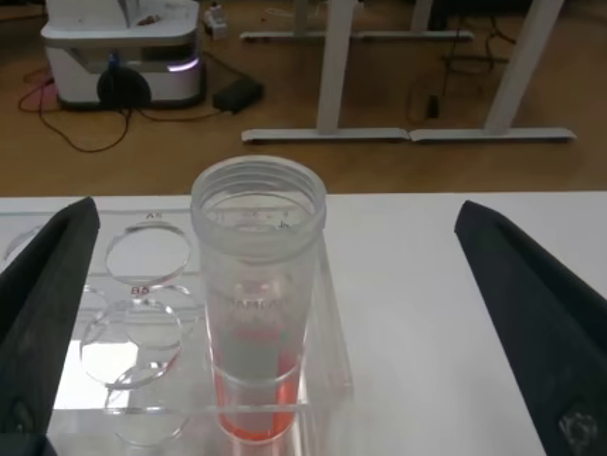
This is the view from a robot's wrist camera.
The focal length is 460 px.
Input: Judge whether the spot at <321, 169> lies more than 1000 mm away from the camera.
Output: yep
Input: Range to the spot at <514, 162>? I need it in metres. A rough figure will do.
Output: about 1.64 m
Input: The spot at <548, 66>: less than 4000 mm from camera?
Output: yep
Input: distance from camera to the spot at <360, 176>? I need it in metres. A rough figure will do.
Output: about 1.52 m
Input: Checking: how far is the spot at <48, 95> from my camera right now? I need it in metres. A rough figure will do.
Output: about 1.79 m
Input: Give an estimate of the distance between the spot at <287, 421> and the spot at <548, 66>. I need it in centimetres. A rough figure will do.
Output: about 253 cm
